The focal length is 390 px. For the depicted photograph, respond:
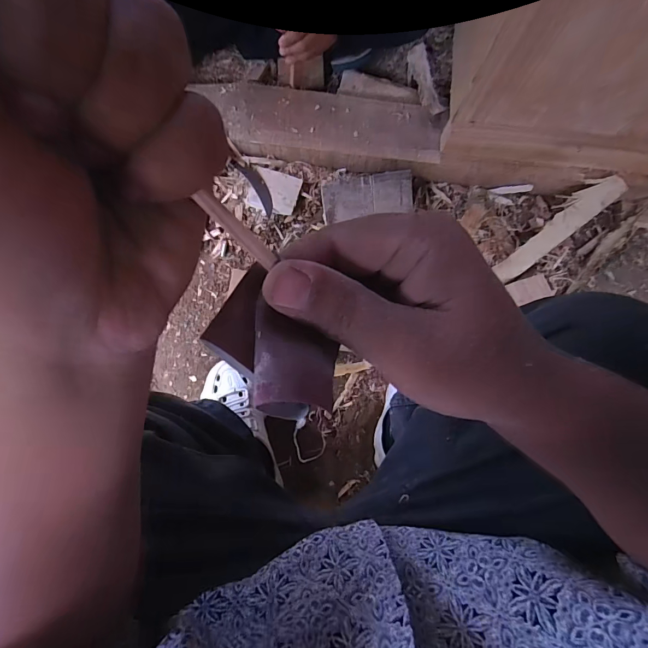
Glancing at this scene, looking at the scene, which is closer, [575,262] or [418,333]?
[418,333]

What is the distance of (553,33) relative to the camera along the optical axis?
0.491 metres

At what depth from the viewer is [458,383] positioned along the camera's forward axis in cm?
15.1

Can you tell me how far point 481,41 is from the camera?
546 mm

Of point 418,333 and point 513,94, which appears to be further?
point 513,94

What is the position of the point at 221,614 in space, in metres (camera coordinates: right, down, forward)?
(-0.071, 0.200, 0.270)

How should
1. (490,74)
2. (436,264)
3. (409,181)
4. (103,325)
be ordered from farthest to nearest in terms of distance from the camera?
(409,181), (490,74), (436,264), (103,325)

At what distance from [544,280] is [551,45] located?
14.98 inches

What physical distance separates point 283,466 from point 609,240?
75.5cm

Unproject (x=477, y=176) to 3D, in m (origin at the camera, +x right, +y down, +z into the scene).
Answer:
(0.295, -0.283, 0.750)

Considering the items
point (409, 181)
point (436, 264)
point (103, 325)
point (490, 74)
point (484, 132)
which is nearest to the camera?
point (103, 325)

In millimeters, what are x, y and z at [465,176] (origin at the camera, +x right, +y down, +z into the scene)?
(272, -283, 752)

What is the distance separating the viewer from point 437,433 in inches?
13.99

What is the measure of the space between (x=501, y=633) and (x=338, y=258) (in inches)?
9.09

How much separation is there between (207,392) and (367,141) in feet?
1.808

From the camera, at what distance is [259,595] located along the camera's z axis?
275 millimetres

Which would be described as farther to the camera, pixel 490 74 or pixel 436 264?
pixel 490 74

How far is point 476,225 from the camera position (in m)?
0.768

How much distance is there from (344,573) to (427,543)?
2.55 inches

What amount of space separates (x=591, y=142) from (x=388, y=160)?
346 millimetres

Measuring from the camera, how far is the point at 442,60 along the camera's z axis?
0.832m

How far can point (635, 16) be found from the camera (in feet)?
1.498

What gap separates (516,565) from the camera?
0.242 meters
